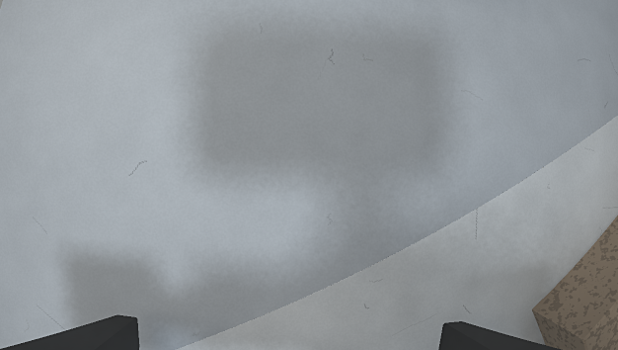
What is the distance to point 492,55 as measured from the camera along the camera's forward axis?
13.1 centimetres

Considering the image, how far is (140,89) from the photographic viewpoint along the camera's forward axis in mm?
117

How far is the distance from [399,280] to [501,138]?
0.065 m

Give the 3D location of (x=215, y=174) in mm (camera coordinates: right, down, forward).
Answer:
(-31, 0, 121)

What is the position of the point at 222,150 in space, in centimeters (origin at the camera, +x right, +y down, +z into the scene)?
(-2.8, -0.8, 12.1)

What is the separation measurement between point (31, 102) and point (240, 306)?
0.351 feet

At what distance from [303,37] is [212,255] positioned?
0.079 meters

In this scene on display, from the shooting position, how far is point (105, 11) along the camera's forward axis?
113mm

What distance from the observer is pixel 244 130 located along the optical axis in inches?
4.79

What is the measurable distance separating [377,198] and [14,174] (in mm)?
133

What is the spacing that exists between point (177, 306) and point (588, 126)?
18.4 centimetres

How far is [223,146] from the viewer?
0.121 metres

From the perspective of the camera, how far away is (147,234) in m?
0.119

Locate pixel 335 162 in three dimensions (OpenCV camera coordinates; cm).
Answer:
(0.9, -0.4, 12.6)

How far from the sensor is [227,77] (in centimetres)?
12.0

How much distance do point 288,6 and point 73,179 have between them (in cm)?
9.6

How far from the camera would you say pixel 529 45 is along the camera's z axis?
133mm

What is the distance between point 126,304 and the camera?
12.0 cm
